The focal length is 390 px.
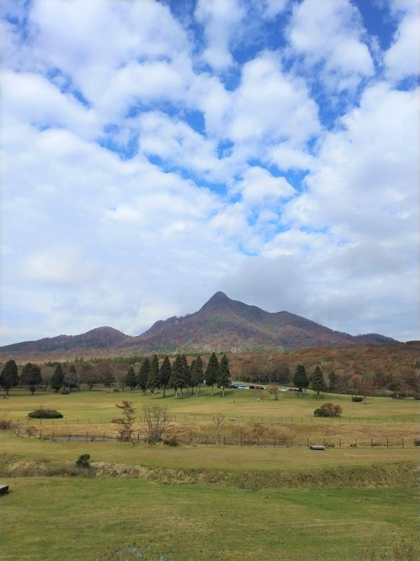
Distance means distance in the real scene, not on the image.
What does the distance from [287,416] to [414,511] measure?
4439 cm

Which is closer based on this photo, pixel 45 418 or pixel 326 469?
pixel 326 469

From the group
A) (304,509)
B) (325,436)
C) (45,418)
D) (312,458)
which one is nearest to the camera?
(304,509)

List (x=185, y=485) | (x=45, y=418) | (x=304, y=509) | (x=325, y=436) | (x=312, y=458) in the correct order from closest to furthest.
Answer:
(x=304, y=509), (x=185, y=485), (x=312, y=458), (x=325, y=436), (x=45, y=418)

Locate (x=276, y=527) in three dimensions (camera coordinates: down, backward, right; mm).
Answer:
(11665, -18531, 3160)

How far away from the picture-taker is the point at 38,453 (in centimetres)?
3653

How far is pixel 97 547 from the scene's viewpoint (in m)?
15.9

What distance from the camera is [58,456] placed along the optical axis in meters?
35.3

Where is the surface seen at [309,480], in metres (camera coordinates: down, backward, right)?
(15.21, -29.84, 7.59)

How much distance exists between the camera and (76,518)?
761 inches

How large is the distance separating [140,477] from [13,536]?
14413 millimetres

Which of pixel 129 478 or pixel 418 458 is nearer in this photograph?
pixel 129 478

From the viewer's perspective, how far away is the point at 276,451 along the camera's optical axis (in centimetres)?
3897

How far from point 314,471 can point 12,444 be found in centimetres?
3074

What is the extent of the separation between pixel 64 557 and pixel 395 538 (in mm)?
13999

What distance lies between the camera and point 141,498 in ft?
76.1

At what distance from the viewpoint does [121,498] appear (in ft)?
75.8

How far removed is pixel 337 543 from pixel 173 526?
7314mm

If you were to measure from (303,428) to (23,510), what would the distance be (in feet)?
135

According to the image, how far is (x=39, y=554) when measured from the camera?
15.3m

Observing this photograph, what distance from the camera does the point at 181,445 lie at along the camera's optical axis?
4219cm

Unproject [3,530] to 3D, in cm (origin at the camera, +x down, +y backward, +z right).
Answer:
(1117, -1755, -923)

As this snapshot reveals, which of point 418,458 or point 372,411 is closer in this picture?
point 418,458
